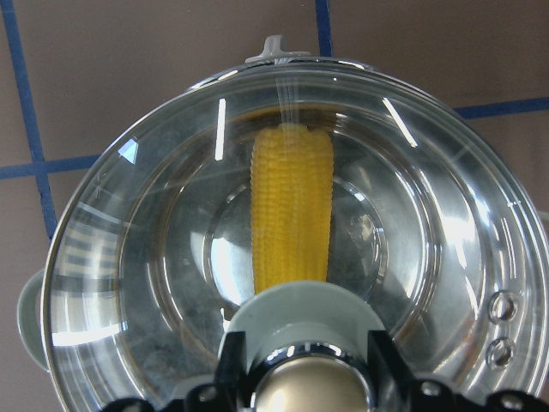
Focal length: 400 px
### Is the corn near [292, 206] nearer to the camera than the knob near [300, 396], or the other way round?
knob

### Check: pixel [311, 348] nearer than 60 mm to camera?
no

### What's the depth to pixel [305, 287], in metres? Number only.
0.158

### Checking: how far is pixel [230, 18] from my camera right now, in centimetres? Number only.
30.6

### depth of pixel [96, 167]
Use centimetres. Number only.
17.9

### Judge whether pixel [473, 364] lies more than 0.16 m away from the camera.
yes

